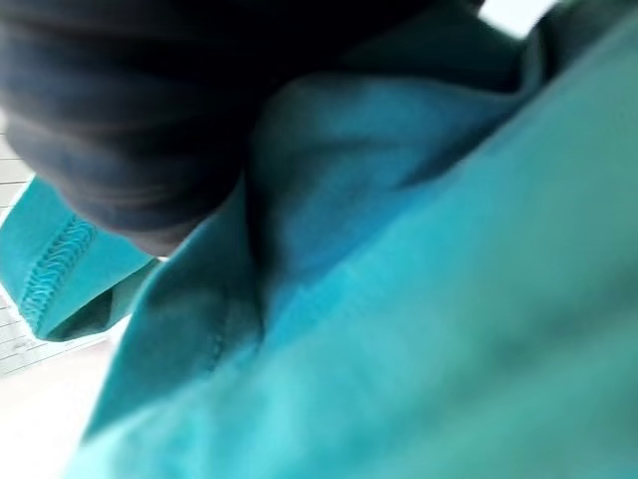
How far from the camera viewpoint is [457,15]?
2.90 inches

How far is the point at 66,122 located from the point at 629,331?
0.338 feet

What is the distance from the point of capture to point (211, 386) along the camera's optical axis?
6.9 cm

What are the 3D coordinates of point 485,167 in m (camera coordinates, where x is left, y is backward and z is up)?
(-0.040, -0.069, 0.019)

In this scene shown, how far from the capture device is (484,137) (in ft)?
0.24

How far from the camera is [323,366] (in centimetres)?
6.4

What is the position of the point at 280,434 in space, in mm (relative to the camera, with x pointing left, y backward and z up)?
(4, -59, -34)

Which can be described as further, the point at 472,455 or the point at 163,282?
the point at 163,282

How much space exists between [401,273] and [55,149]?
0.249 ft

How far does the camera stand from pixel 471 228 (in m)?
0.07

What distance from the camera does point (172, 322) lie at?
0.237 ft

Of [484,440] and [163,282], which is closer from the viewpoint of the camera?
[484,440]

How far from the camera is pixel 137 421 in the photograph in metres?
0.07

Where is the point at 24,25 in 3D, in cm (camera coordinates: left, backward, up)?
(4.3, -4.8, 3.5)

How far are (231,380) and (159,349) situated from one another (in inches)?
0.69

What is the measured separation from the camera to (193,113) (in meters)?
0.06

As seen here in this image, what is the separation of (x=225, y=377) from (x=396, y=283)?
0.04m

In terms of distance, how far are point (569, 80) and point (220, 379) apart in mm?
98

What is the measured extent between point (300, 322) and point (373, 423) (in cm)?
2.4

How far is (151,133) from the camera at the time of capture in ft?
0.20
